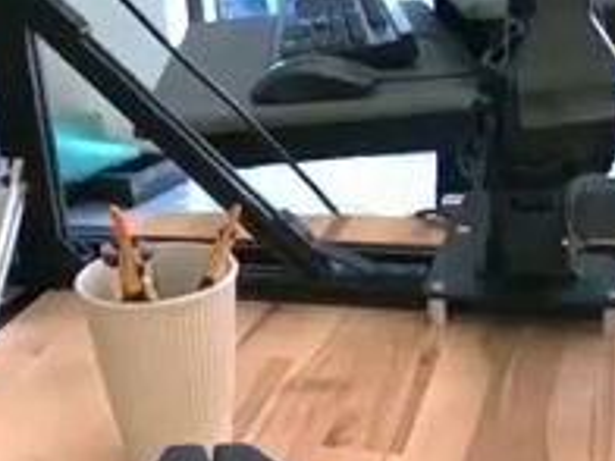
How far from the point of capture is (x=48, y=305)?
0.76m

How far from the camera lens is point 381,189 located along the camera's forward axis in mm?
1020

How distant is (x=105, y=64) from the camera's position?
0.71 metres

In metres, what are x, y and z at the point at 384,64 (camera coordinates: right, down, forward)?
(0.074, -0.171, 1.105)

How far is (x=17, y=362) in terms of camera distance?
2.204 feet

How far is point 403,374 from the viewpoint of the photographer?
0.63m

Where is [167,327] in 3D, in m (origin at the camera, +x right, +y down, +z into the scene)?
(-0.068, 0.047, 0.485)

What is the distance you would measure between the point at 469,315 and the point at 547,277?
54 mm

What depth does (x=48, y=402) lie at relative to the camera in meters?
0.62

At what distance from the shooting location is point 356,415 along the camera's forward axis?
584mm

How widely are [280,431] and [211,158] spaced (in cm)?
22.8

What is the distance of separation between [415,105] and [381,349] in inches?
15.31

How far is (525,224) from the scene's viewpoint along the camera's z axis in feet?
2.25

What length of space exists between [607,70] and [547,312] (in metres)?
0.15

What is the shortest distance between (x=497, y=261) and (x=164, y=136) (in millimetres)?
240

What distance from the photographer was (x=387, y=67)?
1.10m

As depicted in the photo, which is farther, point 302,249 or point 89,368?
point 302,249

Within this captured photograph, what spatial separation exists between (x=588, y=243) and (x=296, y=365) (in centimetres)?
31.7

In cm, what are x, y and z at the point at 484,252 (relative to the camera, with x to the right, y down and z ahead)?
(11.5, 1.6, 71.7)
